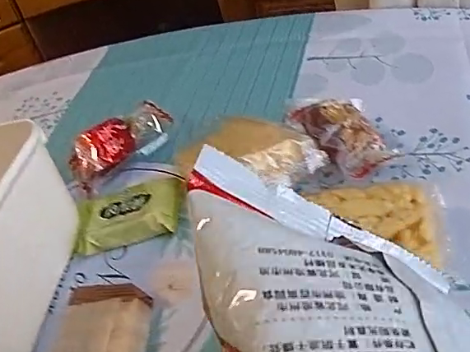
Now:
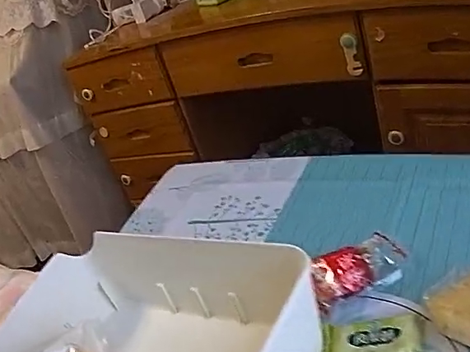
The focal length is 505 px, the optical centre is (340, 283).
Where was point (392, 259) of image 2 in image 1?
[157, 125]
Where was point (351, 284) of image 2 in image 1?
[111, 157]
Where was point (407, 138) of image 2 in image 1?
hidden
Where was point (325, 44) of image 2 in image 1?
out of view
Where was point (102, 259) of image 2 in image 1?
out of view
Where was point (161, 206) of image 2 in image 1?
out of view
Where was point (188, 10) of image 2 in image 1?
out of view
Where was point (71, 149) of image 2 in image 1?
out of view
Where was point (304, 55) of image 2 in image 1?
out of view
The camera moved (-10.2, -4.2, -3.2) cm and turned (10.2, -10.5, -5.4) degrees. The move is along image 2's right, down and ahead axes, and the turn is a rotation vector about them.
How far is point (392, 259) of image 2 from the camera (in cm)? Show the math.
Match in image 1: (157, 125)
Lens distortion: too large to triangulate
Depth by eye ≈ 40.6 cm
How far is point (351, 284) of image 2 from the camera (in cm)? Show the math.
Match in image 1: (111, 157)
Lens distortion: too large to triangulate
Depth by eye ≈ 39.0 cm
